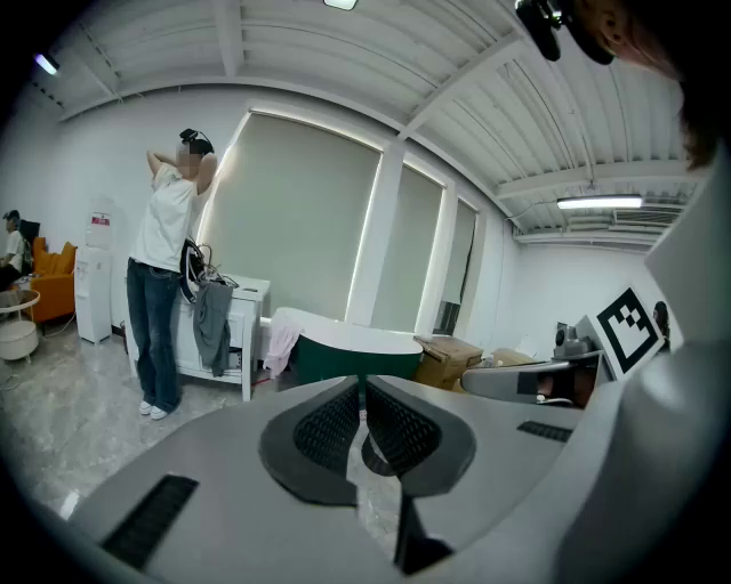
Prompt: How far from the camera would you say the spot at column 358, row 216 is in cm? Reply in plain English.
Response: It's roughly 169 centimeters from the lens.

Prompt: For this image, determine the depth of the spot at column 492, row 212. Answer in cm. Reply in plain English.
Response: About 223 centimeters from the camera.

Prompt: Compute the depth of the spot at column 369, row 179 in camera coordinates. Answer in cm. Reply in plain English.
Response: It's about 167 centimeters away.

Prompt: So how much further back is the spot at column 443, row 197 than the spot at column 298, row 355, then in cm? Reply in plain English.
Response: Looks like 109 centimeters.

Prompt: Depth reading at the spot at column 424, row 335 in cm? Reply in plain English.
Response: I'd estimate 162 centimeters.

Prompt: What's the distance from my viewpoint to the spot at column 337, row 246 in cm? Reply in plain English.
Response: Maybe 167 centimeters.

